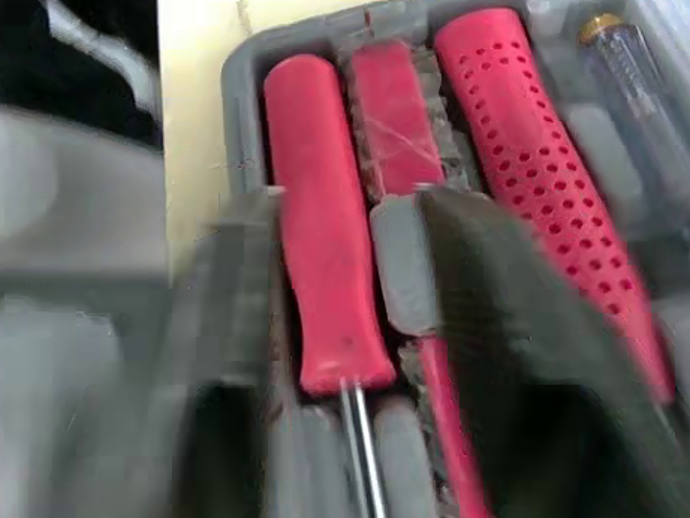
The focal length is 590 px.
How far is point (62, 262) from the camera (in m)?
0.28
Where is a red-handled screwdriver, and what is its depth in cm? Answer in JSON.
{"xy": [324, 222], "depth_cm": 13.7}
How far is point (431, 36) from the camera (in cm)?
16.2
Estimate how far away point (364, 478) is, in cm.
11.5
